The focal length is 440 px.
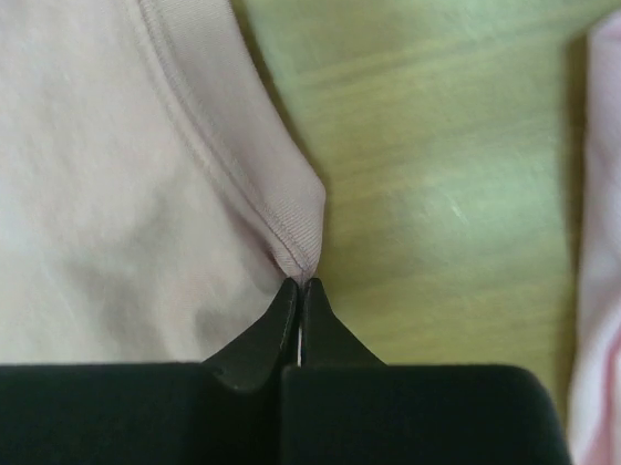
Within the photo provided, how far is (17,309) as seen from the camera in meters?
0.167

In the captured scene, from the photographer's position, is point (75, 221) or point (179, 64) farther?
point (75, 221)

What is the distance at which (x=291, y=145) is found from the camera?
134 millimetres

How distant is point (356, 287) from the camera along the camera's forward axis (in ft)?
0.504

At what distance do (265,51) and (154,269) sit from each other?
83 mm

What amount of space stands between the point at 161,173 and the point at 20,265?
0.068 metres

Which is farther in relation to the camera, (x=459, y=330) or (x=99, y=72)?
(x=459, y=330)

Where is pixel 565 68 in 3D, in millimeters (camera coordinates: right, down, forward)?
(73, -47, 121)

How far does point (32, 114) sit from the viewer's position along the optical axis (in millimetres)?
138

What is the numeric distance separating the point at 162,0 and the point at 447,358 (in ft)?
0.498

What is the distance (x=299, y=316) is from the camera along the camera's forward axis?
0.119m

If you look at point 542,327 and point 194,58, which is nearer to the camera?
point 194,58

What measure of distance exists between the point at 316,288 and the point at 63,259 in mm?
92

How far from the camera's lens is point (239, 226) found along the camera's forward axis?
145mm

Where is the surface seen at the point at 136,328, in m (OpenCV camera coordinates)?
(-0.066, 0.036, 0.165)

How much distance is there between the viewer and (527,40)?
0.391 ft

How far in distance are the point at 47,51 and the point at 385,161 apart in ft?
0.354

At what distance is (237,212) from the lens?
142 millimetres

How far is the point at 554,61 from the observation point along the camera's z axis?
0.121 metres

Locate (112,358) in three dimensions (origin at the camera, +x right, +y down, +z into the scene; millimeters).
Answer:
(-79, 50, 174)

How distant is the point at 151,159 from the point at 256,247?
44 millimetres
